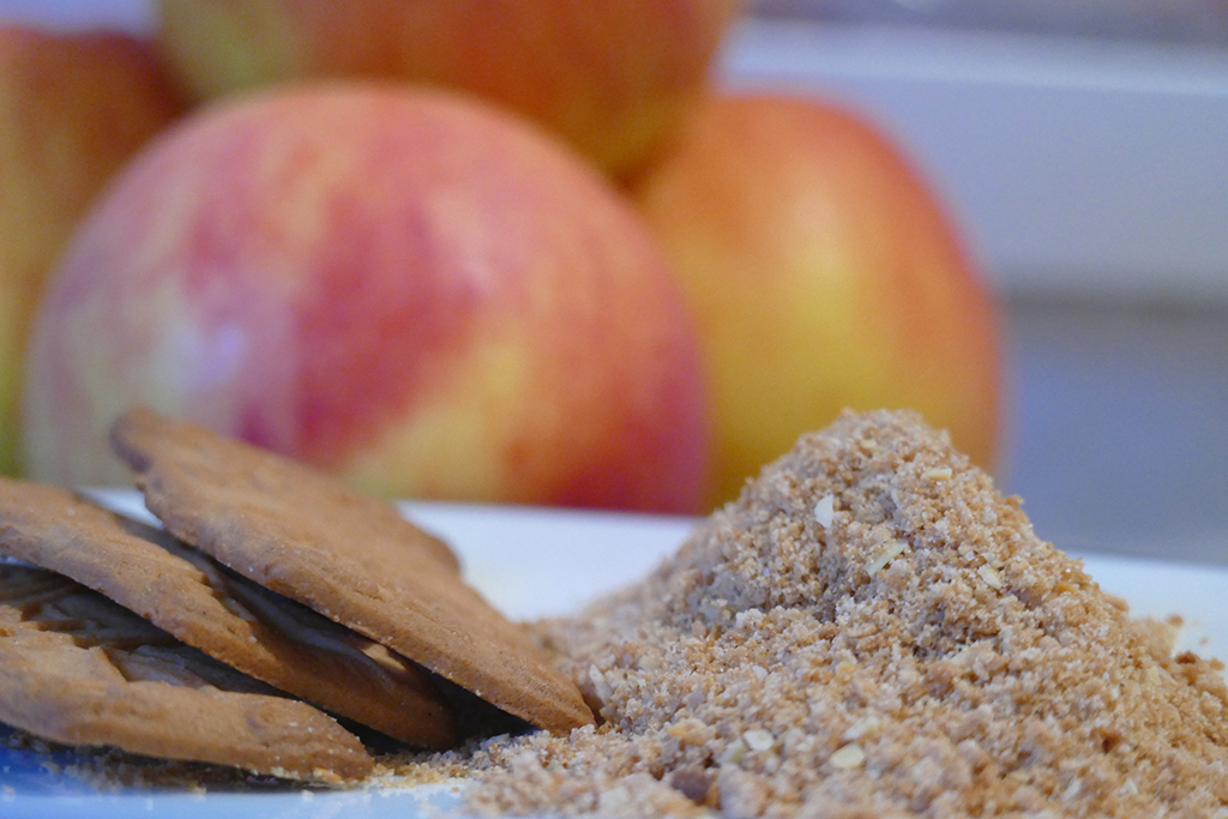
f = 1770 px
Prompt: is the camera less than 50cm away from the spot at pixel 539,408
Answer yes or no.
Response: yes

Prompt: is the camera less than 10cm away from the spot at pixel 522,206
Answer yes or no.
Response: no

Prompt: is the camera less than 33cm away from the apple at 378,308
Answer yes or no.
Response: yes

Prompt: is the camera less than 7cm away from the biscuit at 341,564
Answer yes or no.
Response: no

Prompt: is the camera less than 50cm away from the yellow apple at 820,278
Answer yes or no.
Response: yes

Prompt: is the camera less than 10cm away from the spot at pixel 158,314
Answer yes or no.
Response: no

